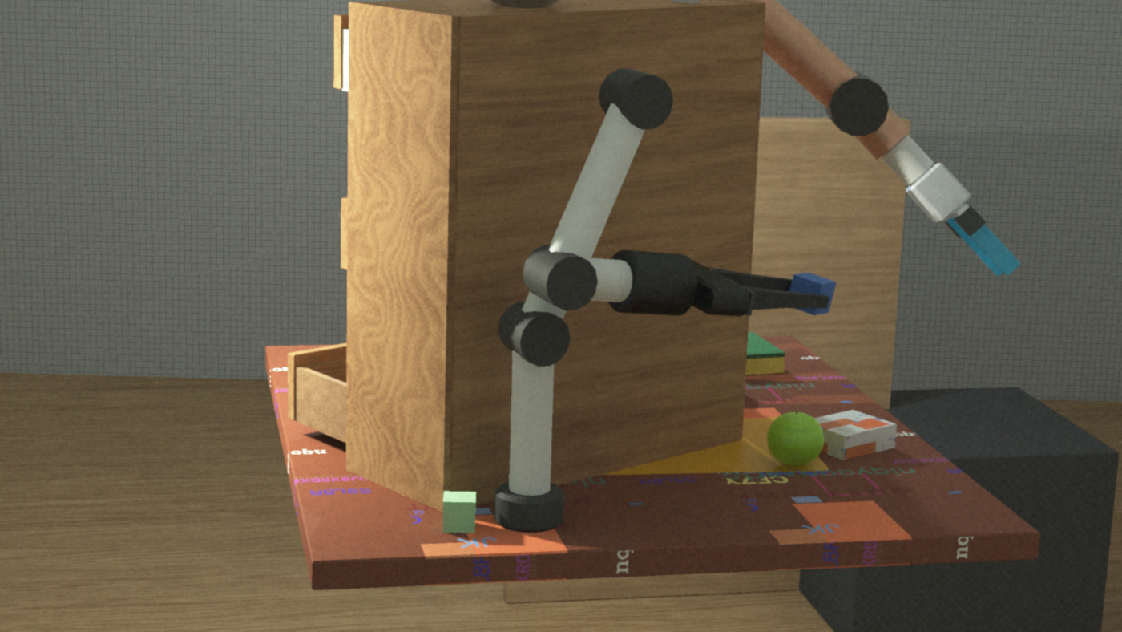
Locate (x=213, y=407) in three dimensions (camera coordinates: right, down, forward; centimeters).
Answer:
(-97.0, 25.6, 554.4)

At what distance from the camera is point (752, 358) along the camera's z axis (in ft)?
8.407

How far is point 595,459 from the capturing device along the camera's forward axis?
2135mm

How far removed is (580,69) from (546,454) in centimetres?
39.1

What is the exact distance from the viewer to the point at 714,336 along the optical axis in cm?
222.2

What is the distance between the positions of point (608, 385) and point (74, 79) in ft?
12.658

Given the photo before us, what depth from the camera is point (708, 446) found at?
2.251 m

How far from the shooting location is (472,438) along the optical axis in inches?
79.25

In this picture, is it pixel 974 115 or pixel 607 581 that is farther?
pixel 974 115

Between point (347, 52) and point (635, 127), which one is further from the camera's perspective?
point (347, 52)

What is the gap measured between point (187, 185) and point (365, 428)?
3.748 meters

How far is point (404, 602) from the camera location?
13.722ft

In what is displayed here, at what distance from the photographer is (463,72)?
1.913m

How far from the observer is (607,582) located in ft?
13.854

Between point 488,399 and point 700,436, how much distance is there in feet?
1.063

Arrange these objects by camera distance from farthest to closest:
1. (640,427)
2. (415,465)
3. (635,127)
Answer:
(640,427), (415,465), (635,127)

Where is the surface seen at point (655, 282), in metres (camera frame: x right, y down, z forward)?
(0.091, -0.032, 1.913)
